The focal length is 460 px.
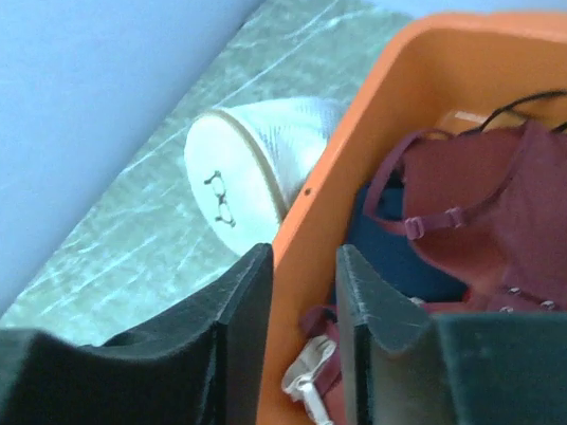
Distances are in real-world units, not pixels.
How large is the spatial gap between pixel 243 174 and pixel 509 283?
226 millimetres

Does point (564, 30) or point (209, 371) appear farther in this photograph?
point (564, 30)

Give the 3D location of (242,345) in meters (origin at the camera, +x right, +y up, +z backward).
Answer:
(-0.008, -0.028, -0.098)

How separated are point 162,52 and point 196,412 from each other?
2.072 feet

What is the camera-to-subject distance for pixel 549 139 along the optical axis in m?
0.312

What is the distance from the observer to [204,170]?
45.3 centimetres

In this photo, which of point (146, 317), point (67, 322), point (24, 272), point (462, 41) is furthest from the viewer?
point (24, 272)

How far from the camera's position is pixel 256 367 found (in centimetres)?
11.6

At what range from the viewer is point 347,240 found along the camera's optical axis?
38.6 centimetres

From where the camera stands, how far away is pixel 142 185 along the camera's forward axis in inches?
24.40

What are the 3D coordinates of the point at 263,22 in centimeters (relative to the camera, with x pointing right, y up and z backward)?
(-2.7, 26.5, -63.4)

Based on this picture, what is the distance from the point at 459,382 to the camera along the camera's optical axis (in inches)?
1.23

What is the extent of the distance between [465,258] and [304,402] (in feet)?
0.527

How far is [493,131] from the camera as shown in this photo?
33.4cm

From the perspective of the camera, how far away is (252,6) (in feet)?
2.233

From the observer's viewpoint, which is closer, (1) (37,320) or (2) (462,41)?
(2) (462,41)

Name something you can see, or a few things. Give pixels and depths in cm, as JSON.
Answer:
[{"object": "bra", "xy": [511, 208], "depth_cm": 30.2}, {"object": "bin", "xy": [543, 34], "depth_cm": 31.4}]

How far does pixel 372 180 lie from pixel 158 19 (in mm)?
388
